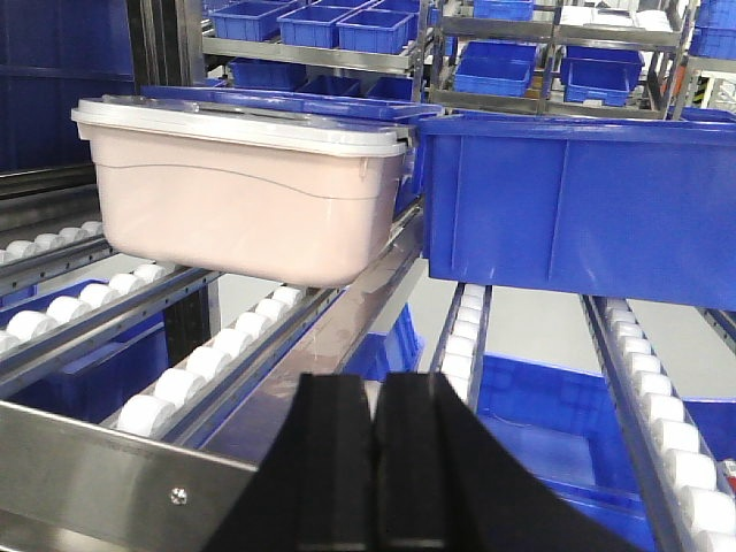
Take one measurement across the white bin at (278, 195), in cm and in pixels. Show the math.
Actual size ~ 28.9 cm
Edges: (96, 171), (393, 211)
Size in the image = sqrt((393 - 96)**2 + (211 - 171)**2) = 300 px
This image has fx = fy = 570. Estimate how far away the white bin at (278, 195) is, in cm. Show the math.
Depth = focal length * actual size / size in the image = 570 * 28.9 / 300 = 54.9 cm
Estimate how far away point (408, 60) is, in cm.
249.3
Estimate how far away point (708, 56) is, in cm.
232.8
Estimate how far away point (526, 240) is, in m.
0.579
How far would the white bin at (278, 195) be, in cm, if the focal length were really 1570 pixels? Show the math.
Depth = focal length * actual size / size in the image = 1570 * 28.9 / 300 = 151.2 cm
